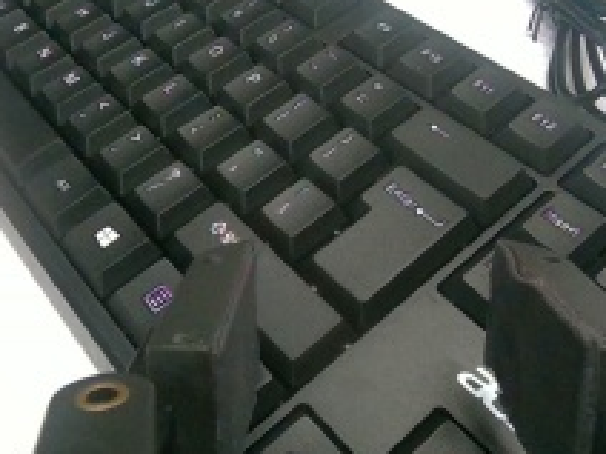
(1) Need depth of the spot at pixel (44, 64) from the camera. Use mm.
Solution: The depth is 196 mm.
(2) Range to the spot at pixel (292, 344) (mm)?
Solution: I'd say 127 mm.
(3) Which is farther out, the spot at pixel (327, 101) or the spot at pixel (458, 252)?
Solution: The spot at pixel (327, 101), I'd say.
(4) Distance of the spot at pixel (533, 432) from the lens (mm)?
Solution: Roughly 81 mm.
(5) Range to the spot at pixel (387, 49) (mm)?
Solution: Its depth is about 178 mm.
